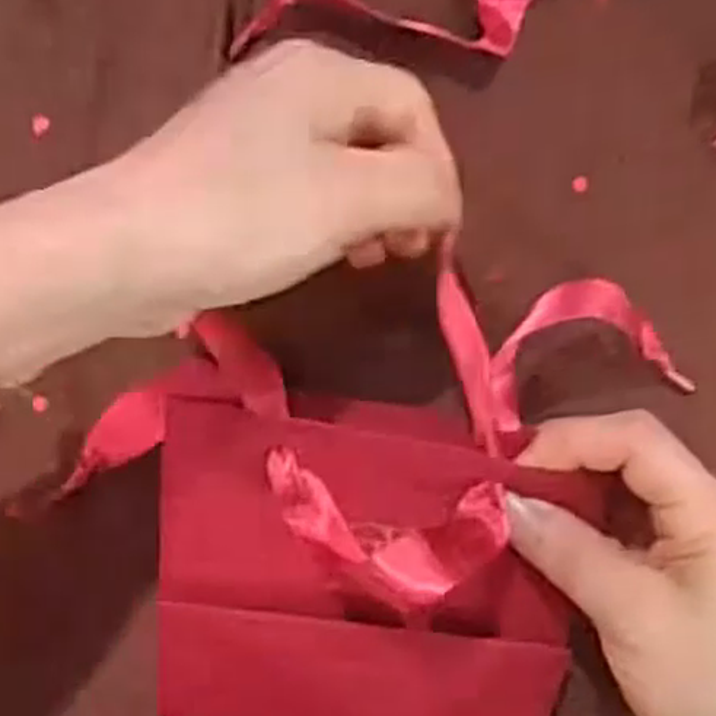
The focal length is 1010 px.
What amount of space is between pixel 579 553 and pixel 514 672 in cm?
6.4

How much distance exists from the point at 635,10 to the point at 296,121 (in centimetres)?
18.2

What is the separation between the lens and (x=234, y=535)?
1.036 feet

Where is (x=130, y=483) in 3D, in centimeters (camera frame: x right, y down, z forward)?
(-7.7, 4.3, 33.5)

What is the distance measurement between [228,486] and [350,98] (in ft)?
0.389

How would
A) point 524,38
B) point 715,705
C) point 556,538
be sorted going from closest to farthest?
1. point 715,705
2. point 556,538
3. point 524,38

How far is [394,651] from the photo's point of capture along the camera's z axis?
331mm

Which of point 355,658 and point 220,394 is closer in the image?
point 220,394

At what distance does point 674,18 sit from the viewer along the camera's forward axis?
386mm

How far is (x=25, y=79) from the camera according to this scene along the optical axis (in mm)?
360

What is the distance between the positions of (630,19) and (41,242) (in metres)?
0.247

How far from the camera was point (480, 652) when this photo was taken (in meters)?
0.326

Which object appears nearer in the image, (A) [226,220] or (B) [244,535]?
(A) [226,220]

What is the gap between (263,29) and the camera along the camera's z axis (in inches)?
14.19

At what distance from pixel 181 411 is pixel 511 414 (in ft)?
0.333

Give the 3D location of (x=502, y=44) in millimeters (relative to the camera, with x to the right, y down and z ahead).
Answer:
(49, -106, 365)

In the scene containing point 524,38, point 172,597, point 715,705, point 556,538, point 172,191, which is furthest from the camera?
point 524,38

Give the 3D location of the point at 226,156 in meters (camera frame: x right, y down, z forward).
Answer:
(-0.032, -0.047, 0.247)

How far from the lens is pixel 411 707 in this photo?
0.339m

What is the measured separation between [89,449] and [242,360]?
6.3 cm

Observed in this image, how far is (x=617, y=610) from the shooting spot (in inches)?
11.01

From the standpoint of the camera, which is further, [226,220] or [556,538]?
[556,538]

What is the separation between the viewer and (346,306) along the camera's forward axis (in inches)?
14.34
